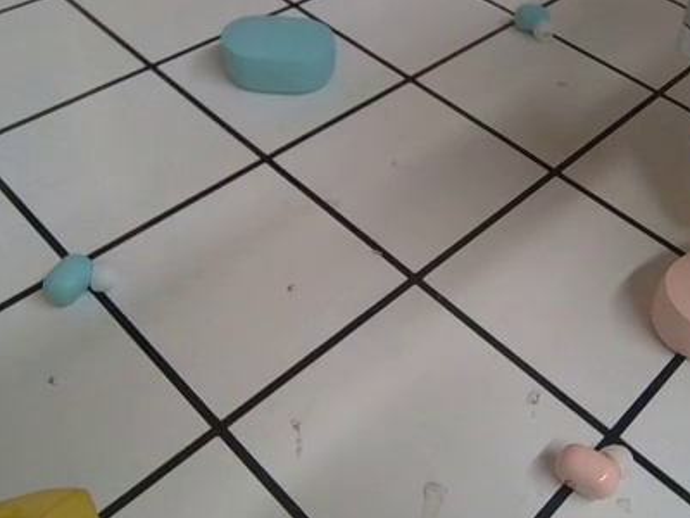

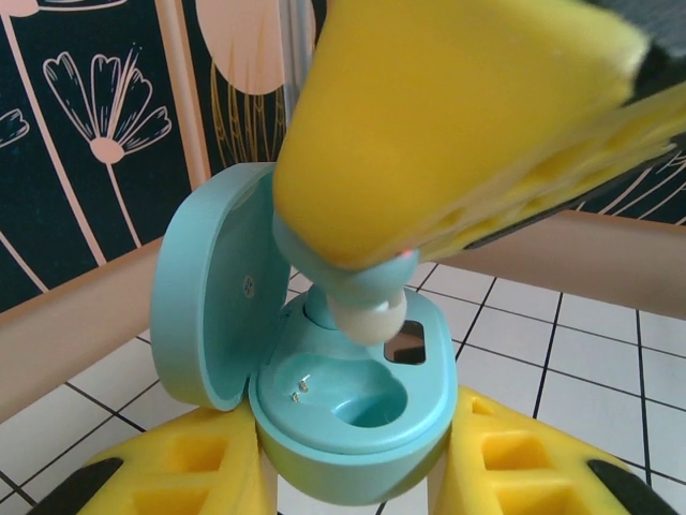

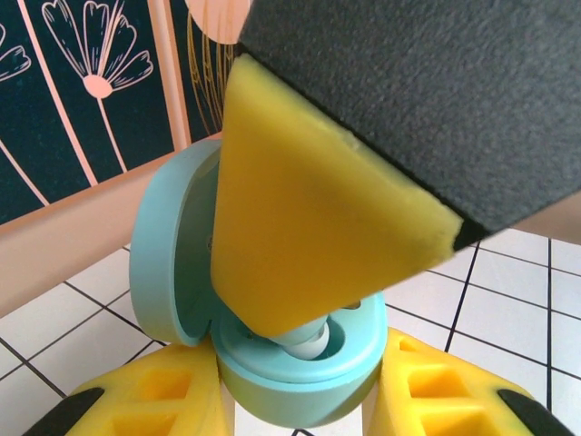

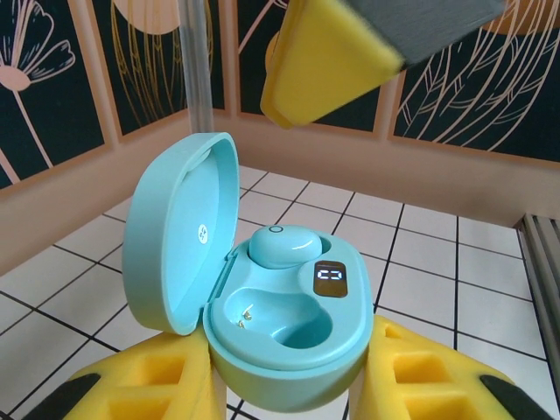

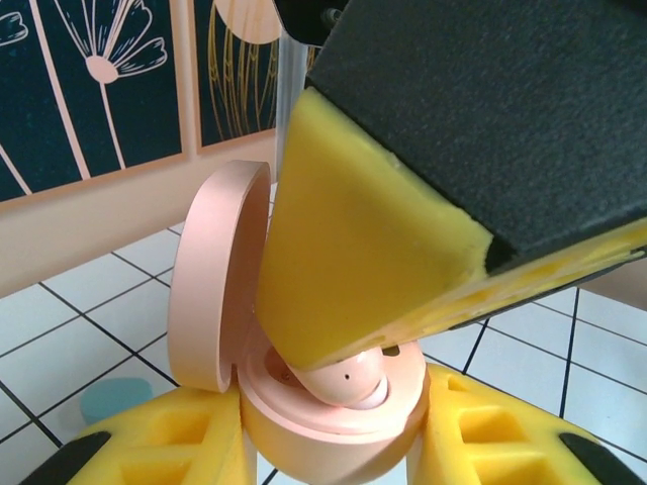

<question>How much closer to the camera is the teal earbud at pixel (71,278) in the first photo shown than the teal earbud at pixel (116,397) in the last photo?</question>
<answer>3.1 inches</answer>
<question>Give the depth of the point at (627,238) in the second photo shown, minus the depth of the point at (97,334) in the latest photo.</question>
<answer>7.7 inches</answer>
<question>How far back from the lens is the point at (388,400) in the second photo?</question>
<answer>3.1 inches</answer>
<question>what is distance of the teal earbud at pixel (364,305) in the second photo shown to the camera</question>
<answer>2.5 inches</answer>
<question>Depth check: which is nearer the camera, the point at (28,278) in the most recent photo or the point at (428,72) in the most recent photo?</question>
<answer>The point at (428,72) in the most recent photo</answer>
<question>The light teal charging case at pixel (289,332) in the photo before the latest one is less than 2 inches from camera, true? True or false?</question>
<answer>False</answer>
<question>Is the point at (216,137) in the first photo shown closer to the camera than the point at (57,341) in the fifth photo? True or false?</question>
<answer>True</answer>
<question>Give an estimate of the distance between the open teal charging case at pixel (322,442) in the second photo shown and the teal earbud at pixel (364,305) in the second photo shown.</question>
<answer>0.9 inches</answer>
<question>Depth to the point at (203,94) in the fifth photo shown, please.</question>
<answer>25.9 inches</answer>
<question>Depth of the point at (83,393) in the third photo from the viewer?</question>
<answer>2.4 inches</answer>
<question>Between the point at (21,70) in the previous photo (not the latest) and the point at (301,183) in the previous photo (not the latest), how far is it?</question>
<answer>20.0 inches</answer>
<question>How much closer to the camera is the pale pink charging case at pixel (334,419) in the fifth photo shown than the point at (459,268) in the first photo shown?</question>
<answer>8.9 inches</answer>
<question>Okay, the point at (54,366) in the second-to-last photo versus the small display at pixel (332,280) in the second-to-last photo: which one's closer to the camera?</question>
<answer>The small display at pixel (332,280) in the second-to-last photo</answer>
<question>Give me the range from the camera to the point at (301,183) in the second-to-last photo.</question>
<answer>29.6 inches</answer>
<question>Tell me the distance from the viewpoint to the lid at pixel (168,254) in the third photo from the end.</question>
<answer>2.3 inches</answer>
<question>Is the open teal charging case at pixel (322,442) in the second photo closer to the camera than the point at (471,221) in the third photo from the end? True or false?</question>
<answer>False</answer>
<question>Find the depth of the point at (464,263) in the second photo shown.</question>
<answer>30.9 inches</answer>
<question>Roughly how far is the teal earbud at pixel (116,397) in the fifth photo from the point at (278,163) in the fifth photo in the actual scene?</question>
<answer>24.9 inches</answer>
